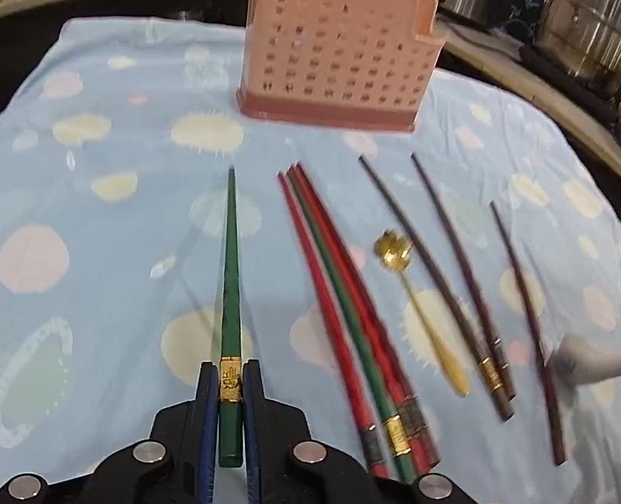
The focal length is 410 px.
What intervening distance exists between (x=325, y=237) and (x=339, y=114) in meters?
0.162

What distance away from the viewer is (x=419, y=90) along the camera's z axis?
38.3 cm

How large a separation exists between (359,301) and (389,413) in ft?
0.231

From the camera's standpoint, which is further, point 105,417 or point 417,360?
point 417,360

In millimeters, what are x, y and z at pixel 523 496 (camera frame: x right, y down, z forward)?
(128, 132, 177)

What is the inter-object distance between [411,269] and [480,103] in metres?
0.359

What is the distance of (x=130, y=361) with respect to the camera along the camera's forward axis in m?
0.178

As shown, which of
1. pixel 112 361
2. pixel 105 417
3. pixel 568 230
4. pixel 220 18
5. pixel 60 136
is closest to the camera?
pixel 105 417

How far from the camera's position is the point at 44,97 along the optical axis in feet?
1.037

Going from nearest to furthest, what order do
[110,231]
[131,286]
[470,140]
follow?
[131,286] < [110,231] < [470,140]

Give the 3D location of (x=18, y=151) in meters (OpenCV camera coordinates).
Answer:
(-0.227, -0.084, 0.256)

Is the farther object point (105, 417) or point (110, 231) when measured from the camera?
point (110, 231)

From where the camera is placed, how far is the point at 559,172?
0.455 metres

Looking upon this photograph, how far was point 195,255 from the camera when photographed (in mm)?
235

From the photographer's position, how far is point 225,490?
14.8 cm

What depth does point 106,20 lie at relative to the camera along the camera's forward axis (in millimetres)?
428

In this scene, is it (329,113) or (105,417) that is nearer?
(105,417)

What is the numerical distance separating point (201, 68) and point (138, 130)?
143mm

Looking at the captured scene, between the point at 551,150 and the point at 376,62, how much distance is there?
31.4 cm

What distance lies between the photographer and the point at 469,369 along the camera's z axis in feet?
0.751

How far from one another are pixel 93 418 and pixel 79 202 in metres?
0.150

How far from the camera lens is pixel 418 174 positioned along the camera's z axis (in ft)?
1.173

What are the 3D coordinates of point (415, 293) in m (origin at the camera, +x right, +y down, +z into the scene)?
(0.069, 0.026, 0.260)
